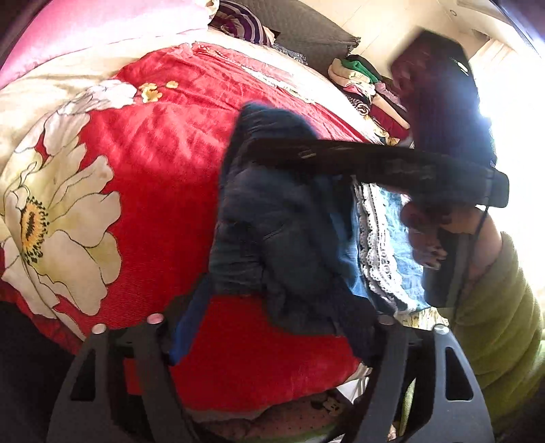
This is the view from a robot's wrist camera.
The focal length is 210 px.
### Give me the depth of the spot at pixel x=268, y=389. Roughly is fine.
~110 mm

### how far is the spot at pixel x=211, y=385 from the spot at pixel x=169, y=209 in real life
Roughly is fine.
~113 mm

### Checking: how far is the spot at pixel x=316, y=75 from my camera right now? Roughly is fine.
~1222 mm

